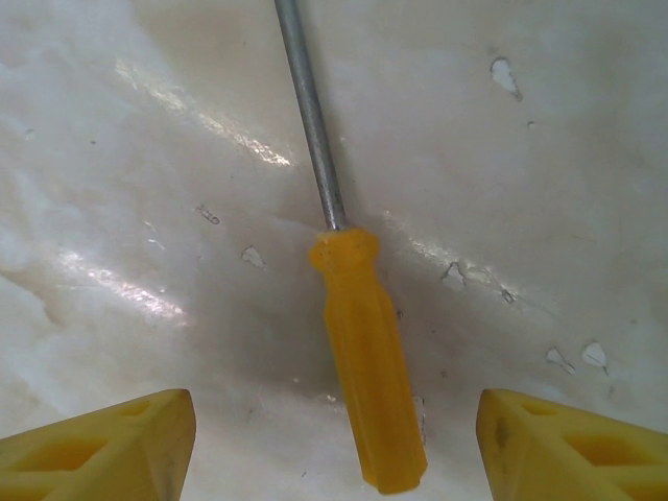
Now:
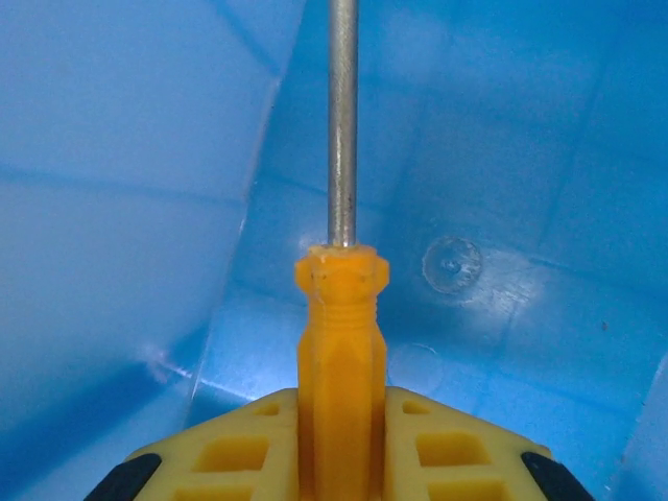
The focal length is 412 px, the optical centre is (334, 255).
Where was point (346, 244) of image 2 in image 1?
moved
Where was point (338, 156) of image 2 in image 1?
moved
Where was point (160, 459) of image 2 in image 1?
on the gripper
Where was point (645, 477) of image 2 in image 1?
out of view
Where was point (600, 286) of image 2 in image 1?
out of view
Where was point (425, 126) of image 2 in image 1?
out of view
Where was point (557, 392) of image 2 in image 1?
out of view
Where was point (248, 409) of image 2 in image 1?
on the gripper
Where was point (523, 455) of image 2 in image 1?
on the gripper
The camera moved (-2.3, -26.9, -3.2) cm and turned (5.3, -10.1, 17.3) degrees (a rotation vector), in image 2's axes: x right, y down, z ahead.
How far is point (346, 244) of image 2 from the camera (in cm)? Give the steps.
Same point in image 1: it moved, so can't triangulate
Estimated depth ~ 7.9 cm
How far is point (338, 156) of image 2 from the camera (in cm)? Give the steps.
Same point in image 1: it moved, so can't triangulate
Estimated depth ~ 7.9 cm
